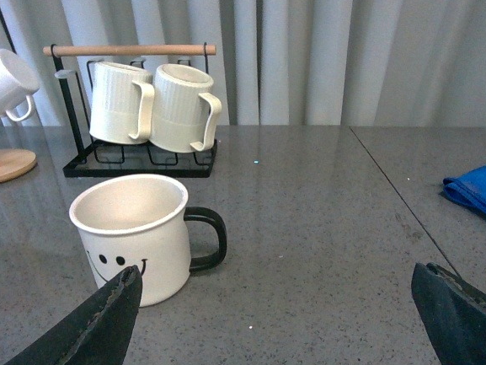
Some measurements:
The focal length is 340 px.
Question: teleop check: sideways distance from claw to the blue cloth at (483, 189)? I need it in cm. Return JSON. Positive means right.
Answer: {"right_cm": 30.0}

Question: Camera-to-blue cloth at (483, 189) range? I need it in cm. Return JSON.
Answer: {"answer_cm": 42.1}

